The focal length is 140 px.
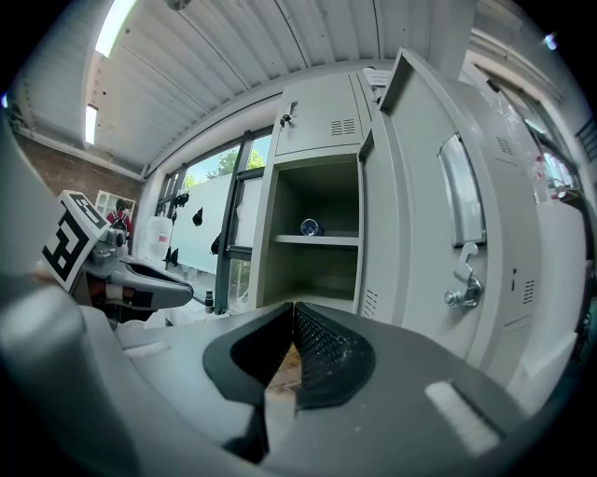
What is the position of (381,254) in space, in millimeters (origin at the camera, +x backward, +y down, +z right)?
(-200, 32, 133)

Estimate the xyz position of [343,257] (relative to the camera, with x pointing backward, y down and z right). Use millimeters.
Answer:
(-664, 113, 230)

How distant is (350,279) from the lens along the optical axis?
0.636m

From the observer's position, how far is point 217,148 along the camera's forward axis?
1.819m

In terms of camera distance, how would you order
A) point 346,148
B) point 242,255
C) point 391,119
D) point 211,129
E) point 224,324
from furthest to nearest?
point 211,129 > point 242,255 > point 346,148 > point 391,119 > point 224,324

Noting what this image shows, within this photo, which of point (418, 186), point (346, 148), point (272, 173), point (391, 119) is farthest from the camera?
point (272, 173)

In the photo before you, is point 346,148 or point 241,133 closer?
point 346,148

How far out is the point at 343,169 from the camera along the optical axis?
1.246ft

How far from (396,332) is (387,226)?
0.510 feet

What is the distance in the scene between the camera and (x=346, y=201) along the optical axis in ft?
2.237

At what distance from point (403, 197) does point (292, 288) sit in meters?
0.567

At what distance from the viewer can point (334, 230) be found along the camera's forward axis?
0.688 meters

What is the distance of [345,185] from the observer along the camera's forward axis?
1.645 ft

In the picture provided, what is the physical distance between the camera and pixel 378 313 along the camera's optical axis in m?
0.167

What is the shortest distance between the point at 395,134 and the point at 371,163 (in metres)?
0.096

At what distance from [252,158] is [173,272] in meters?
2.159

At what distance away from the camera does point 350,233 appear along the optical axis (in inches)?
25.89

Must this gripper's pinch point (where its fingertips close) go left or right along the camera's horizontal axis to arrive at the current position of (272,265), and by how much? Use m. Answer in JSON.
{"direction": "left", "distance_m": 0.075}

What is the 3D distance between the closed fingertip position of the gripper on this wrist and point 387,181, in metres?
0.199

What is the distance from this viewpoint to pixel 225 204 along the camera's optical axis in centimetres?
150.4

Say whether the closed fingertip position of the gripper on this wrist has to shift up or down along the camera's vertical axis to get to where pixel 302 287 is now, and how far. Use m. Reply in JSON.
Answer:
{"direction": "down", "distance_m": 0.199}

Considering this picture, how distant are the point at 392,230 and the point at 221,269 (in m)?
1.437

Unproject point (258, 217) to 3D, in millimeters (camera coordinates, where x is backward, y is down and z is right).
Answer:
(-381, -47, -105)

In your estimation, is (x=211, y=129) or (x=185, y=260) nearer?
(x=211, y=129)

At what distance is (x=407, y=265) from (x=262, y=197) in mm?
365

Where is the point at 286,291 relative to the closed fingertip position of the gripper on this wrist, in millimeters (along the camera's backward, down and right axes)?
(-453, 182, -34)

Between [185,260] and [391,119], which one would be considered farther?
[185,260]
